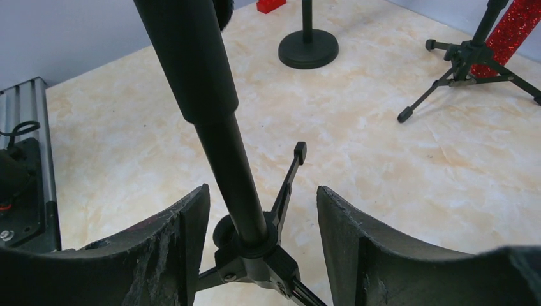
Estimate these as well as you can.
Query: Is the small black tripod stand at pixel (472, 53) positioned less than 170 millimeters from the arm's fingertips?
Result: no
Query: Along the direction of approach, how far does the glittery red stick microphone at pixel (521, 18) lie ahead of the tips?
Result: 264 millimeters ahead.
Query: My fingers vs the glittery red stick microphone at pixel (521, 18): how far apart, left to right?
Result: Roughly 313 millimeters right.
